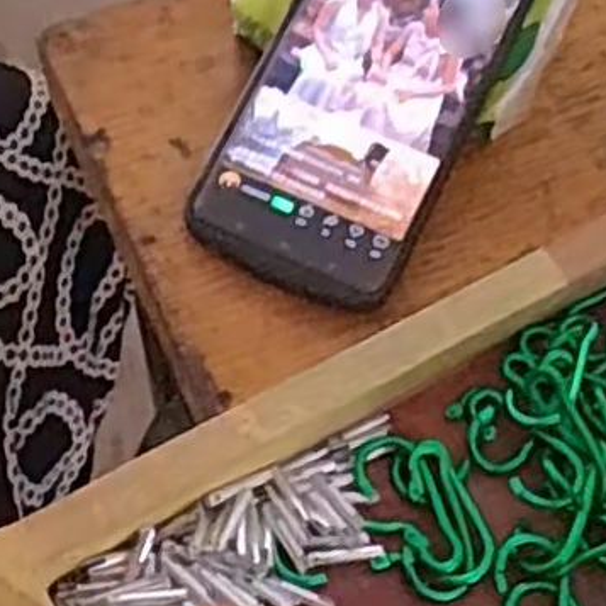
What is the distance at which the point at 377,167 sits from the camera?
39.0 centimetres

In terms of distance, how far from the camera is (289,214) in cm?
38.7

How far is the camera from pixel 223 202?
38.7 cm

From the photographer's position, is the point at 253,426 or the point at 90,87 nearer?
the point at 253,426

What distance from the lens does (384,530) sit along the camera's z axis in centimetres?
33.1

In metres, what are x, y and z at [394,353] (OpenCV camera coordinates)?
(0.027, 0.015, 0.332)

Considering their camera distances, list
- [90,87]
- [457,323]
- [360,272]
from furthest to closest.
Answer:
[90,87]
[360,272]
[457,323]

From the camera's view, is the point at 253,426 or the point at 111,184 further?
the point at 111,184

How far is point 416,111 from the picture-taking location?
39.6 cm

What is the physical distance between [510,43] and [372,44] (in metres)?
0.05

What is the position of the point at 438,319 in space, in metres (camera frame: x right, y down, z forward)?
(0.041, 0.005, 0.337)

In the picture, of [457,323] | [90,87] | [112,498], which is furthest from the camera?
[90,87]

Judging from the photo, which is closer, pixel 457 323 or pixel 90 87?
pixel 457 323

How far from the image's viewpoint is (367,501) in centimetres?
33.5

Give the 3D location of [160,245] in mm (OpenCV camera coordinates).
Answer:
(-51, -21, 394)

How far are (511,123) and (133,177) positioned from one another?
145mm

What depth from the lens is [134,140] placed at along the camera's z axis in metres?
0.41

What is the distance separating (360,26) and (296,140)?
1.99 inches

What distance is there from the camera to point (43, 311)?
1.508 ft

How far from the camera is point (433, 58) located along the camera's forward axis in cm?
40.3

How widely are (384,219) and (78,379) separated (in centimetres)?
17.3

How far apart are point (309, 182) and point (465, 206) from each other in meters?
0.06

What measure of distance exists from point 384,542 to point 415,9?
0.20m
